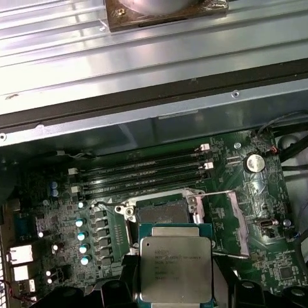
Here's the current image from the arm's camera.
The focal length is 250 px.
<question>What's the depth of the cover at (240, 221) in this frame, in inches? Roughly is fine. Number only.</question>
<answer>11</answer>
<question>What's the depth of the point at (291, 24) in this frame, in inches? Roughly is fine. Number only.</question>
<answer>13</answer>
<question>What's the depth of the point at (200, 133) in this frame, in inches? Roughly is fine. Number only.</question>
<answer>11</answer>
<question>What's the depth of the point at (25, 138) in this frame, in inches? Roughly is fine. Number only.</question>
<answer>6</answer>
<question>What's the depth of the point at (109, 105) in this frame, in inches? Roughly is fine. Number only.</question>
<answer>6</answer>
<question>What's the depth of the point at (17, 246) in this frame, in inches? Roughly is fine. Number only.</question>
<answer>10</answer>
